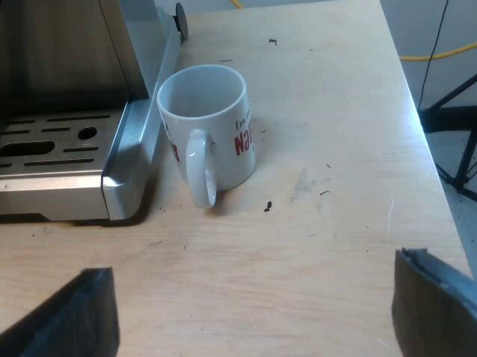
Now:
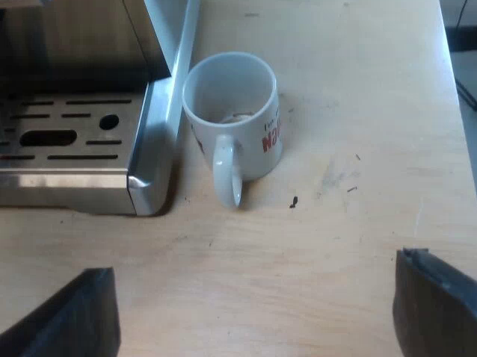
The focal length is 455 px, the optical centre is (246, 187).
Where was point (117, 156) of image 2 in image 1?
[92, 159]
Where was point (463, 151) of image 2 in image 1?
[427, 157]
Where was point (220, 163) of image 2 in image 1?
[193, 154]
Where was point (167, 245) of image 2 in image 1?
[140, 250]
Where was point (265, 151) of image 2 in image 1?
[237, 154]
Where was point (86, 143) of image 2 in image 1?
[63, 150]
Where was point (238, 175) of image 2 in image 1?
[212, 176]
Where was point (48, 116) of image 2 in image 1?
[29, 131]
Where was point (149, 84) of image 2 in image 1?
[127, 103]
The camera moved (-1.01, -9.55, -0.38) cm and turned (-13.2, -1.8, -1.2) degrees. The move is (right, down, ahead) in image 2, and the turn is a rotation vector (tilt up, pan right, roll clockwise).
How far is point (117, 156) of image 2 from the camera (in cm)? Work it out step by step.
Match in image 1: (92, 159)
Lens distortion: small
With the camera's turn undone = (92, 159) rotated by (13.2, 1.8, 1.2) degrees = (103, 48)
Shift in y = 48 - 156 = -108 px
Pixels from centre = 48 - 187 = -139 px
Depth = (focal length * move down - pixels from centre * move ahead) / shift = (455 * (-9.55) - (-139) * (-0.38)) / (-108) = (-4345.25 - 52.82) / (-108) = -4398.07 / (-108) = 40.7 cm
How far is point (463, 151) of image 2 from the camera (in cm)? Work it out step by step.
Match in image 1: (427, 157)
Lens distortion: small
With the camera's turn undone = (427, 157) rotated by (13.2, 1.8, 1.2) degrees = (454, 51)
Shift in y = 51 - 151 = -100 px
Pixels from centre = 51 - 187 = -136 px
Depth = (focal length * move down - pixels from centre * move ahead) / shift = (455 * (-9.55) - (-136) * (-0.38)) / (-100) = (-4345.25 - 51.68) / (-100) = -4396.93 / (-100) = 44.0 cm
